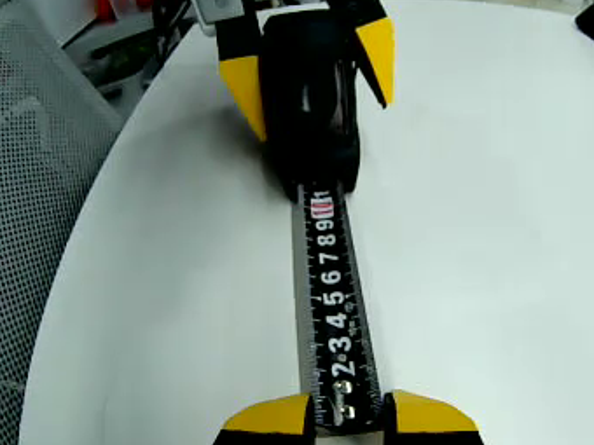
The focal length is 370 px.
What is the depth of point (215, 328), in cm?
14.7
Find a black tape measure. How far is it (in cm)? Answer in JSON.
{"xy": [343, 386], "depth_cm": 11.8}
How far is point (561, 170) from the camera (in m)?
0.213
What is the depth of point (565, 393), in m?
0.121
